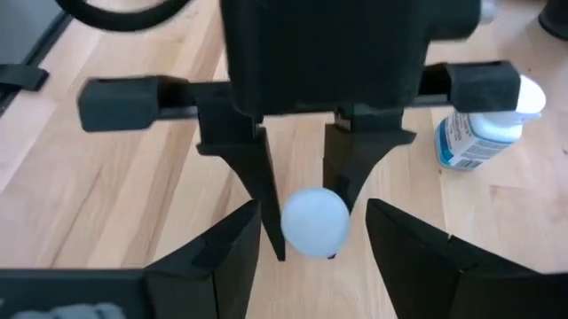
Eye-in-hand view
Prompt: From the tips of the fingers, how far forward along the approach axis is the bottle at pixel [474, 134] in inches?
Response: ~5.0 inches

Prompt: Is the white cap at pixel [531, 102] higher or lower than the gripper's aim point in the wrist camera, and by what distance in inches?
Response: Up 0.9 inches

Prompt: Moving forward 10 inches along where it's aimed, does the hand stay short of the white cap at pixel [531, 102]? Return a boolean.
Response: False

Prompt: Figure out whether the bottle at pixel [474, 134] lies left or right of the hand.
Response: Right

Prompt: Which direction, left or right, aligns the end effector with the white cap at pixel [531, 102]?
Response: Right

